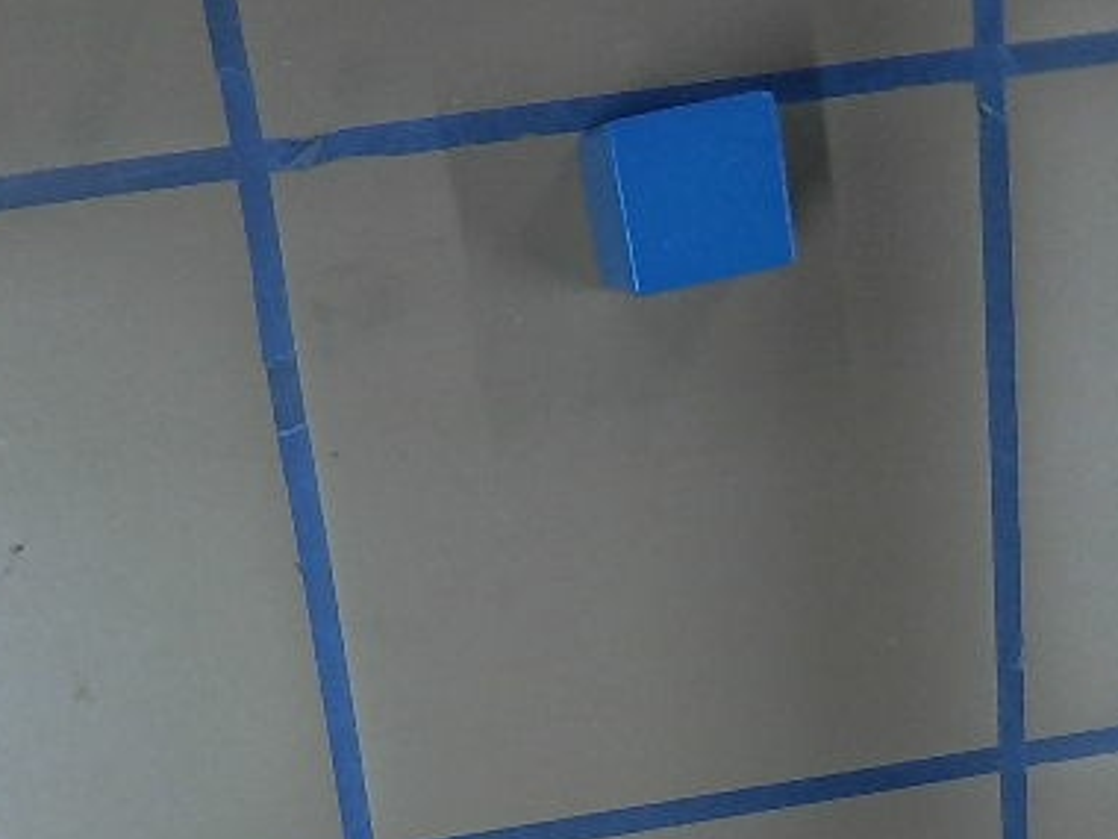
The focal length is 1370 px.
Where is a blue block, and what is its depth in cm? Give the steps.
Pixel: (686, 186)
Endpoints: (673, 111), (707, 281)
Size in the image = sqrt((707 - 673)^2 + (281 - 111)^2) = 173 px
True size ≈ 4.9 cm
Distance = focal length * true size / size in the image = 1370 * 4.9 / 173 = 38.8 cm
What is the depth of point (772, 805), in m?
0.496
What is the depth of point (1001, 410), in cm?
46.8
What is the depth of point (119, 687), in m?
0.460
